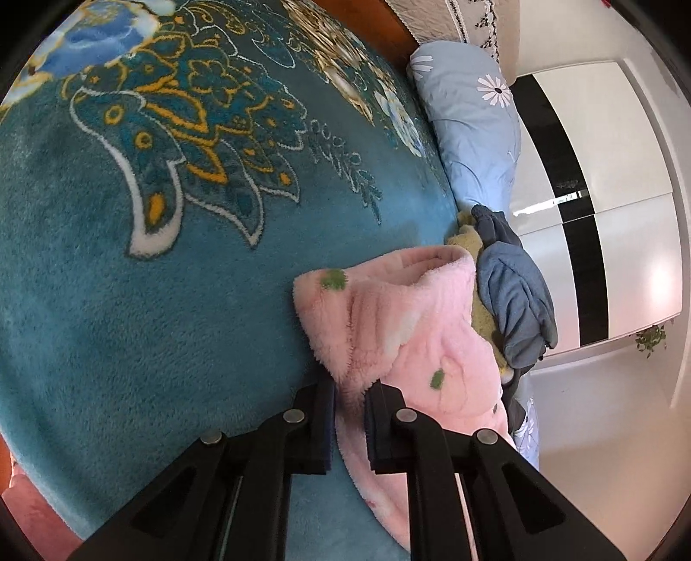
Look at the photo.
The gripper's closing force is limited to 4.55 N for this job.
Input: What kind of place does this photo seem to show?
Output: It looks like a bedroom, with the camera over a bed.
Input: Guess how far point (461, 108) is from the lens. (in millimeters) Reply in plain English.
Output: Its depth is about 543 millimeters.
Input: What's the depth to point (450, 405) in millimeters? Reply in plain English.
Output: That's 127 millimeters.
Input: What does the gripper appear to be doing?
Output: It seems to be gripping or handling a soft pink fabric item, perhaps to fold or move it.
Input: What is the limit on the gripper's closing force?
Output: 4.55 N
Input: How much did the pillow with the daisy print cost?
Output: I can't tell the pillow's price from the photo.
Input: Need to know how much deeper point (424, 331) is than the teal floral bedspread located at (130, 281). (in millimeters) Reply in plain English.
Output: It's 65 millimeters deeper.
